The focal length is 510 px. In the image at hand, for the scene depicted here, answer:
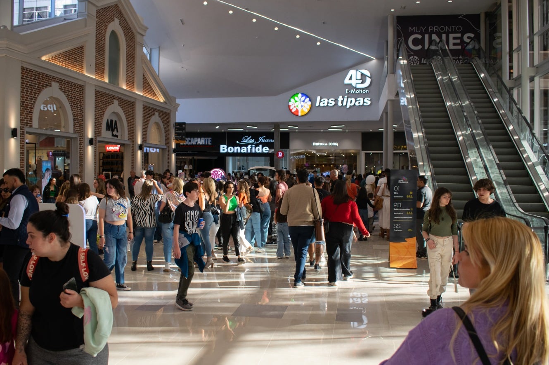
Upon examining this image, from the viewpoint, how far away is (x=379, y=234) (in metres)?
13.7

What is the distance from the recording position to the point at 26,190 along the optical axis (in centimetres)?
487

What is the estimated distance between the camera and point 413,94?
14769 millimetres

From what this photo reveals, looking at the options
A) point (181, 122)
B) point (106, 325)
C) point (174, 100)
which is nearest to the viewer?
point (106, 325)

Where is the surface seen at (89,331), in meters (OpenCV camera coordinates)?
(-0.84, 0.68, 2.29)

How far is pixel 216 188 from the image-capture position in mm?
10011

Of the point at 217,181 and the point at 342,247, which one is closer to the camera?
the point at 342,247

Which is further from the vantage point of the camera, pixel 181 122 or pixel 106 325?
pixel 181 122

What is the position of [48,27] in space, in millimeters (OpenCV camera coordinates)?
(-6220, -4258, 13818)

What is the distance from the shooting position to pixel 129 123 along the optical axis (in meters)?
18.5

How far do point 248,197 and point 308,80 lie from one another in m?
17.7

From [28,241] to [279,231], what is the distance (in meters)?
7.31

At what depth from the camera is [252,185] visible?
46.2 ft

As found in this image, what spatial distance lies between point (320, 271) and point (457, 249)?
3.16 m

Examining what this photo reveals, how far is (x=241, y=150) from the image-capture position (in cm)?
3271

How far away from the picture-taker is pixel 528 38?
13896mm

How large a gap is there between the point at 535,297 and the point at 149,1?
20.8 metres

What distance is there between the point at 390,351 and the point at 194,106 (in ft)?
82.8

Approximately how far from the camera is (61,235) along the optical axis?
2445 millimetres

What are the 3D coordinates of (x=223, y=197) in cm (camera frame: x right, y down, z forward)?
(-95, 29, 949)

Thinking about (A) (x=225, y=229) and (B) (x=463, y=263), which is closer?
(B) (x=463, y=263)

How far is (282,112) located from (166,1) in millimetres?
9693

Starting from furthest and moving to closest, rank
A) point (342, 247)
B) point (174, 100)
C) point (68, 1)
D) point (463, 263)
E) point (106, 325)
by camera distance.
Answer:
point (174, 100) > point (68, 1) > point (342, 247) > point (106, 325) > point (463, 263)
